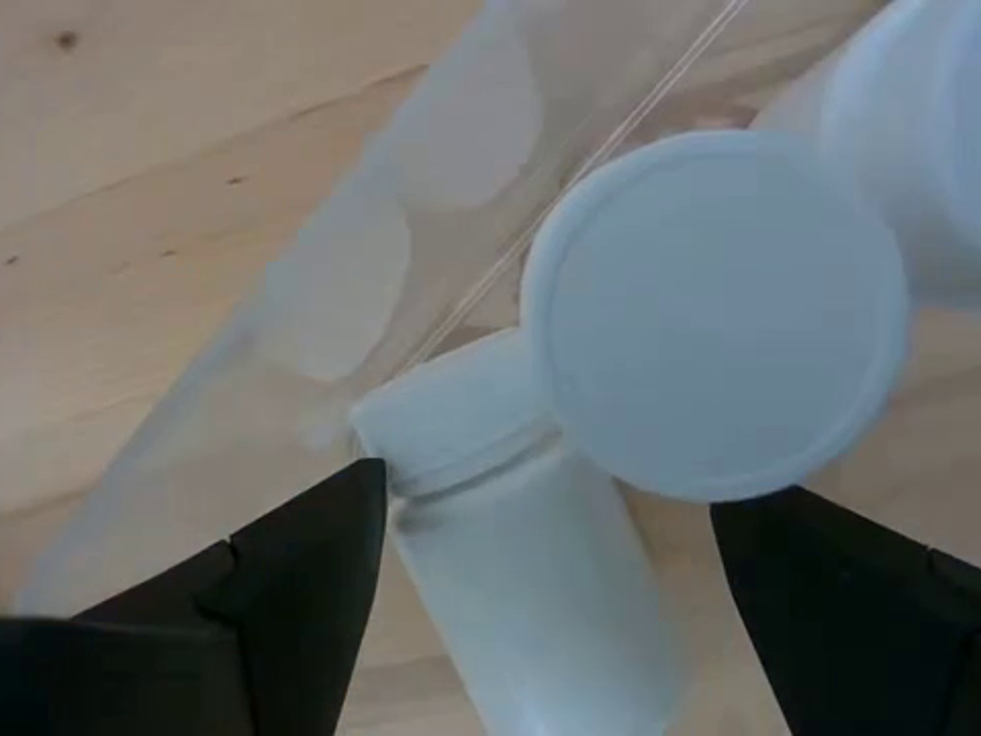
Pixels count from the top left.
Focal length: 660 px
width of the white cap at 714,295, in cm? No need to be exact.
~4 cm.
